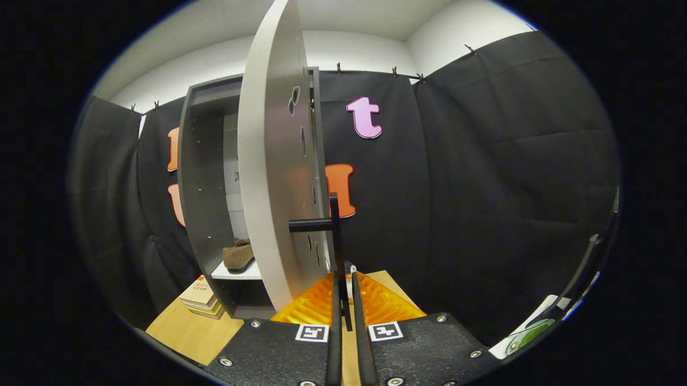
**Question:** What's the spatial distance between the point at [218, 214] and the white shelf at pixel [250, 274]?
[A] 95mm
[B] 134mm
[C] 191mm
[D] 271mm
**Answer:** D

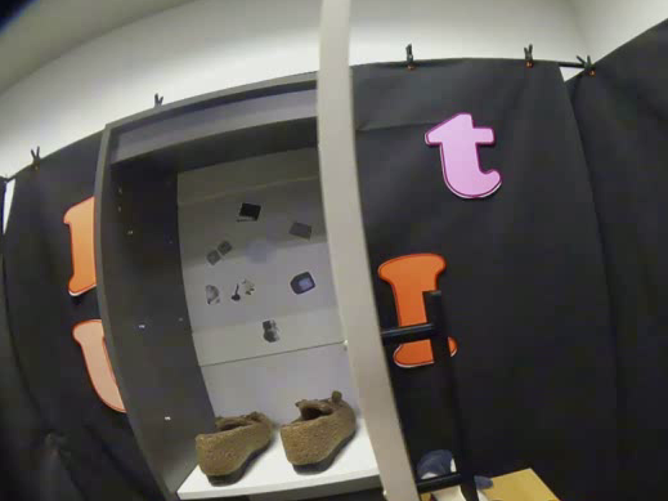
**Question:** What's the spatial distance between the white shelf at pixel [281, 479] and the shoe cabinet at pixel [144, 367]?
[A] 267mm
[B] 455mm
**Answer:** A

